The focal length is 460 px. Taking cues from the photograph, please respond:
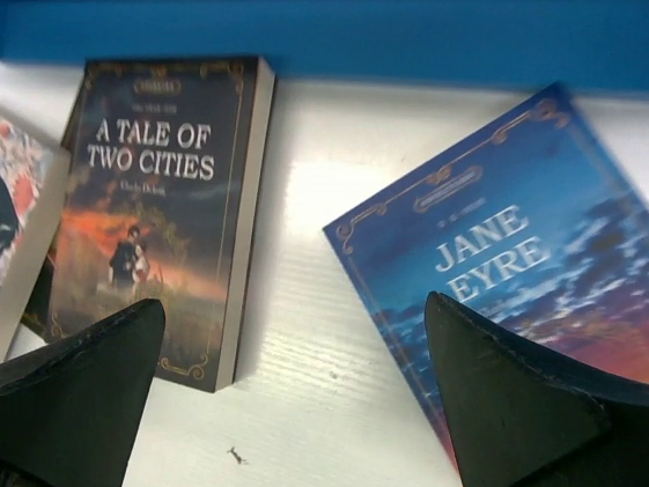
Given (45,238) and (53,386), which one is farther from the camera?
(45,238)

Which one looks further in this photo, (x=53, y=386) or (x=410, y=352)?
(x=410, y=352)

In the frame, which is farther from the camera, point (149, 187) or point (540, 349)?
point (149, 187)

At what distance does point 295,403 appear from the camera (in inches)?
11.62

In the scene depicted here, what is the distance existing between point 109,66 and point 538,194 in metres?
0.285

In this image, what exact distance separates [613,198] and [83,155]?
1.063 feet

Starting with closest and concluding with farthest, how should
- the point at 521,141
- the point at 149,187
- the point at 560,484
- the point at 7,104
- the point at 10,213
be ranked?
the point at 560,484 → the point at 521,141 → the point at 149,187 → the point at 10,213 → the point at 7,104

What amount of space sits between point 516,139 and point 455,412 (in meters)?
0.164

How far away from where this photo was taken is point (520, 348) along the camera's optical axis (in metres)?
0.096

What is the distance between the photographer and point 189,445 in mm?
317

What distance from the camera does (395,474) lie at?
0.276 metres

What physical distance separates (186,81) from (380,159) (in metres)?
0.132

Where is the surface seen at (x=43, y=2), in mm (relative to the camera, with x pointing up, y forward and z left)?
(192, 354, 224)

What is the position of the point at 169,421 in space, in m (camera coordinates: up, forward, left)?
(-0.128, 0.322, 0.112)

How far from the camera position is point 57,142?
35.4 cm

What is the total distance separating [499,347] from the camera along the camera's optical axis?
0.316ft

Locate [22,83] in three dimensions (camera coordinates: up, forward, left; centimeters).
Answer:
(13.3, 37.0, 25.3)

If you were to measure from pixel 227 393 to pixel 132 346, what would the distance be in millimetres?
204

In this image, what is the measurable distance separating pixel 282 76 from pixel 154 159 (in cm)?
9.9

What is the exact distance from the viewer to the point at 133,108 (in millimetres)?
300

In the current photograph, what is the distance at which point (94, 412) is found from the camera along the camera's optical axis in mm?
99

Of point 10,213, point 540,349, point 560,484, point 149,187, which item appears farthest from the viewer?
point 10,213

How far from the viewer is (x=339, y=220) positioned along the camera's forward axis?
0.869 ft
